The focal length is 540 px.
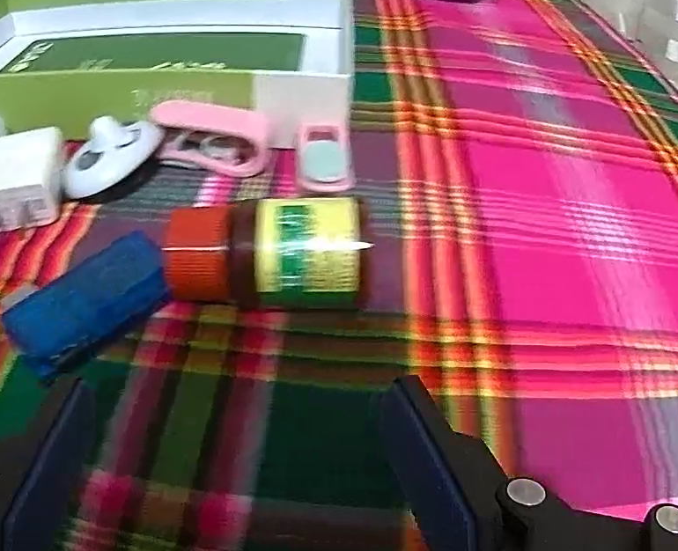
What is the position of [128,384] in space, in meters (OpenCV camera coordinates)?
(-0.055, 0.030, 0.136)

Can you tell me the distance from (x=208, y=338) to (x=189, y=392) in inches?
0.73

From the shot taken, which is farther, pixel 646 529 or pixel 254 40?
pixel 254 40

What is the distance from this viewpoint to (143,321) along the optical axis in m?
0.15

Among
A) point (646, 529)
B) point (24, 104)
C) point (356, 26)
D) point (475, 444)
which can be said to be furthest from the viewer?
point (356, 26)

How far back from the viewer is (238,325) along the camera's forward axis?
154 millimetres

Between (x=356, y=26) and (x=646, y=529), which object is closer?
(x=646, y=529)

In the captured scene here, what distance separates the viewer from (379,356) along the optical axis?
5.93 inches

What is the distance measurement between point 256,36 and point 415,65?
0.10 metres

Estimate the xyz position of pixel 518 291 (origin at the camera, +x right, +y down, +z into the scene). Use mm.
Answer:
(59, 6, 172)

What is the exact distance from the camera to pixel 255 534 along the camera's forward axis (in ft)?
0.37

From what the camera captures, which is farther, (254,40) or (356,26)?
(356,26)

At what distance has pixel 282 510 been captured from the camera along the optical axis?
11.7cm

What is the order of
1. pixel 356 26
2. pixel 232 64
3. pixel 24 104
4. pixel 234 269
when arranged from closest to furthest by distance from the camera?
1. pixel 234 269
2. pixel 24 104
3. pixel 232 64
4. pixel 356 26

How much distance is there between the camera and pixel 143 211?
18.5cm

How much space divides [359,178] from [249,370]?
0.10m

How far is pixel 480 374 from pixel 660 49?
717 mm

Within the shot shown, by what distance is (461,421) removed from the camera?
0.14m

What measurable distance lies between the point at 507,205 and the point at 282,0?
0.20 metres

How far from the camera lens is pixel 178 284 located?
0.469 feet

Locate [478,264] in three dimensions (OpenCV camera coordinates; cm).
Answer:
(4.7, -0.3, 17.9)

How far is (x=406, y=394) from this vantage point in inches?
4.21

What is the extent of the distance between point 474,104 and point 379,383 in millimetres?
172
